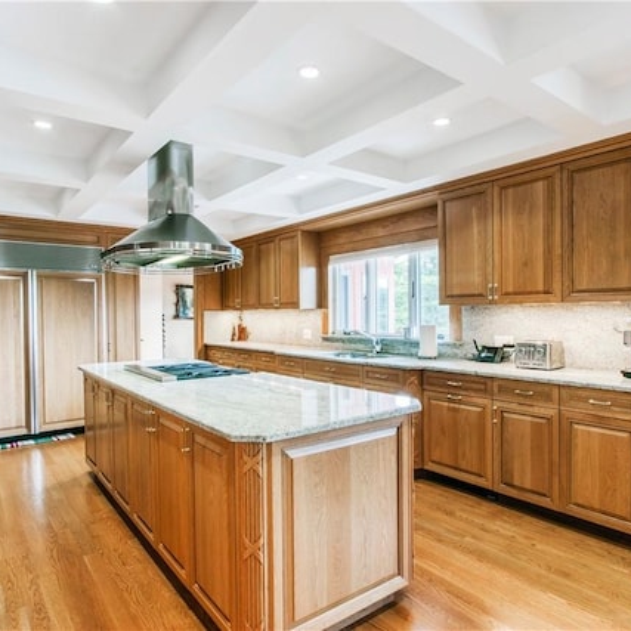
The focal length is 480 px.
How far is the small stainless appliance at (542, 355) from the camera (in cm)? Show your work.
Endpoints: (513, 355), (564, 355)
Real size ≈ 34.8 cm
Size in pixels = 564 − 513 = 51 px
Depth = focal length × real size / size in pixels = 480 × 34.8 / 51 = 327.5 cm
